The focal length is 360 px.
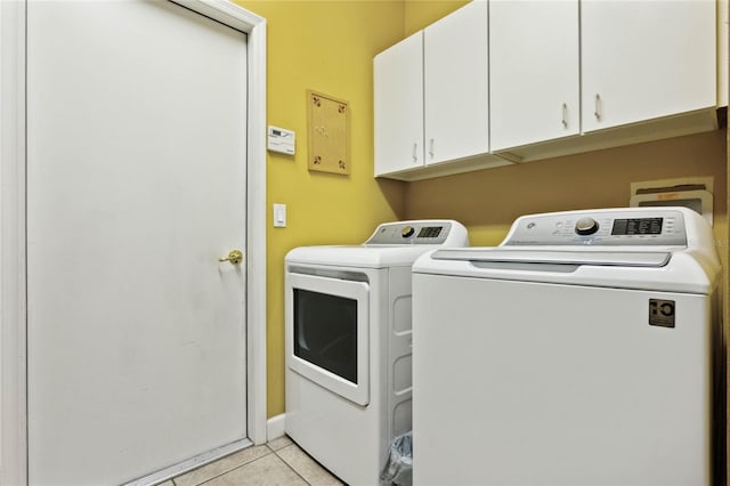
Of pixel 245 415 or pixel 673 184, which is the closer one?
pixel 673 184

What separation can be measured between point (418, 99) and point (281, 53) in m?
0.74

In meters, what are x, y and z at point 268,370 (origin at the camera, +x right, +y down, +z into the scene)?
(-0.47, 0.62, 1.77)

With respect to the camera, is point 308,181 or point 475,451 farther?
point 308,181

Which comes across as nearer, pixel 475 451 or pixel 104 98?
pixel 475 451

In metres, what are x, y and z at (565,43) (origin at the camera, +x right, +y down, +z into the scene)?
(0.77, -0.77, 1.39)

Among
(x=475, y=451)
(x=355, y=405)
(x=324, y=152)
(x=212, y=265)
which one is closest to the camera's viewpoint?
(x=475, y=451)

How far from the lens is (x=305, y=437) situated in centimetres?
163

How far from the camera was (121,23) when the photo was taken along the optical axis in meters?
1.43

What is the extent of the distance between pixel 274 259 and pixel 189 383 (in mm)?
663

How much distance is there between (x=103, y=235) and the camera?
139 cm

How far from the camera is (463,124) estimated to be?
68.6 inches

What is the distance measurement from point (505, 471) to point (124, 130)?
5.76 feet

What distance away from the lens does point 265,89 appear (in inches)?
67.9

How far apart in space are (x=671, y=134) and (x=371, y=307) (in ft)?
4.41

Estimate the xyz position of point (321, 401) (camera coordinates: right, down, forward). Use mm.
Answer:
(-188, 676, 1543)

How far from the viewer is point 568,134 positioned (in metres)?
1.40

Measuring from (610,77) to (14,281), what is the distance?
2.18 meters

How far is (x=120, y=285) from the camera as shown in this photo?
143 cm

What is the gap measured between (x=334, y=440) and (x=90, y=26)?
1.86 metres

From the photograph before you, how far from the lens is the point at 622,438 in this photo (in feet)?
2.49

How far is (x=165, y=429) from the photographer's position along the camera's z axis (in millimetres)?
1539

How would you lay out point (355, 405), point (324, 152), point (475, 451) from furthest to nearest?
point (324, 152)
point (355, 405)
point (475, 451)
